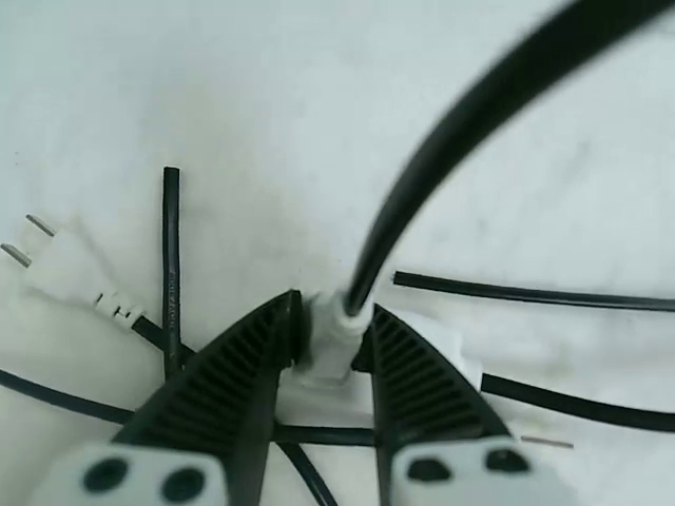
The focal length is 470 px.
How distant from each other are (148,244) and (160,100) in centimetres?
5.3

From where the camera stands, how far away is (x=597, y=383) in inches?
5.68

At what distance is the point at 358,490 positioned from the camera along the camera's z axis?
0.142 m

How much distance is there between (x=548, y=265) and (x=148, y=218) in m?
0.134

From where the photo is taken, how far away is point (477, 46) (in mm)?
169

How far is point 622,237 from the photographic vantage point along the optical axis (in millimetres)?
152

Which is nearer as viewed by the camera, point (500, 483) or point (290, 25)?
point (500, 483)

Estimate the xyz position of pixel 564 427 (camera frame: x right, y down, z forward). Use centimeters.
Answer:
(6.5, 5.2, 14.2)

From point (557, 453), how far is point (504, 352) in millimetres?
32

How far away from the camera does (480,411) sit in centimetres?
8.7

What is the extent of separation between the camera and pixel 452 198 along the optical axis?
0.159 m

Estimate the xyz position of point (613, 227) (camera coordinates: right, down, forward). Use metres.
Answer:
(0.086, -0.008, 0.153)

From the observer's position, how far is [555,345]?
0.483 ft

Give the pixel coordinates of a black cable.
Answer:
(443, 158)

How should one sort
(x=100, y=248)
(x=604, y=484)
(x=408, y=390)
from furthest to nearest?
(x=100, y=248) > (x=604, y=484) > (x=408, y=390)

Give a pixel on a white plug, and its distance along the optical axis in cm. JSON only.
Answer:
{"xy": [329, 353], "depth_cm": 12.3}

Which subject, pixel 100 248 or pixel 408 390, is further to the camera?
pixel 100 248

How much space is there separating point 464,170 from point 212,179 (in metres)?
0.087

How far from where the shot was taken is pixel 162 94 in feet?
0.570
